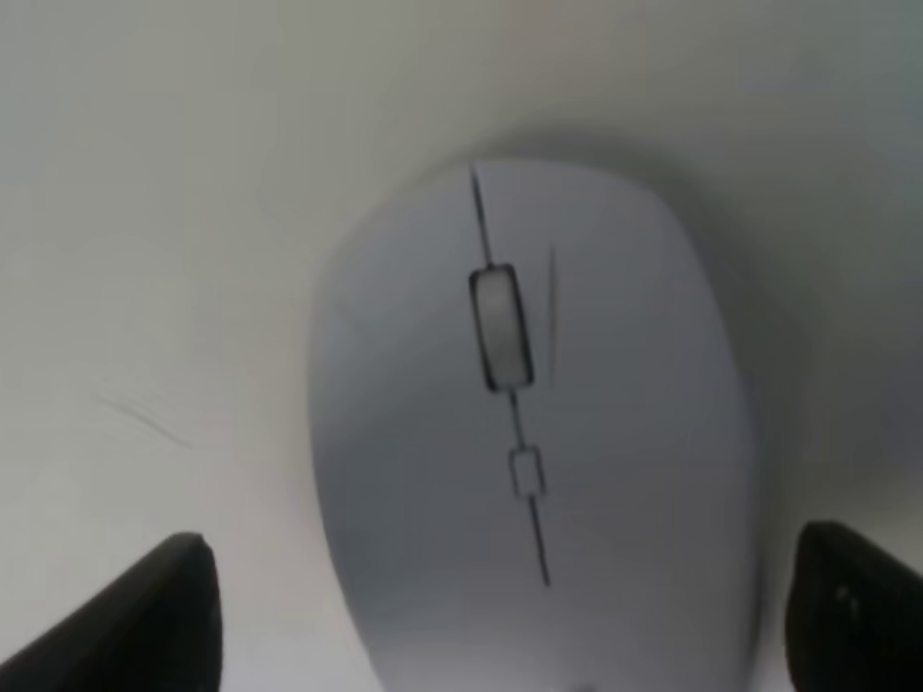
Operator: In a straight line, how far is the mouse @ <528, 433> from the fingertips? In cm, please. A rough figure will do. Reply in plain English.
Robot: Around 2 centimeters, I'd say.
